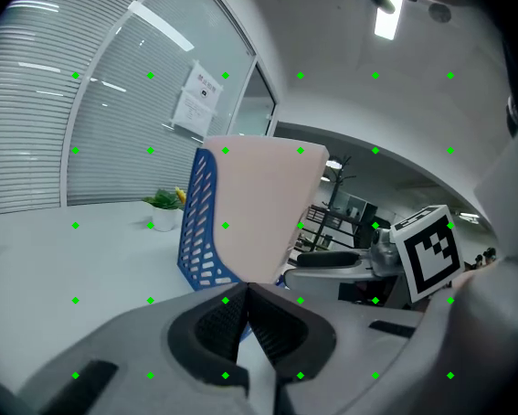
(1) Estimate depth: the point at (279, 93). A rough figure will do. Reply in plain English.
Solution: Looks like 184 centimeters.
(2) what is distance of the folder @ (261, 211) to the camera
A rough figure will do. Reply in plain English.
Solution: Approximately 20 centimeters.
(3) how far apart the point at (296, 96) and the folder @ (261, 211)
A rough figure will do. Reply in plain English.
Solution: They're about 278 centimeters apart.
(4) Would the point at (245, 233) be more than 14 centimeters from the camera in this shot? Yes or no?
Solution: yes
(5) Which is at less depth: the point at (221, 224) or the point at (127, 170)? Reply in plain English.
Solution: That would be the point at (221, 224).
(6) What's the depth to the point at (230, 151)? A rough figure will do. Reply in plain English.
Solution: Maybe 23 centimeters.
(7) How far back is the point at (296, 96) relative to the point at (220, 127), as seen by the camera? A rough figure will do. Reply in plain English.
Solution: Around 97 centimeters deeper.
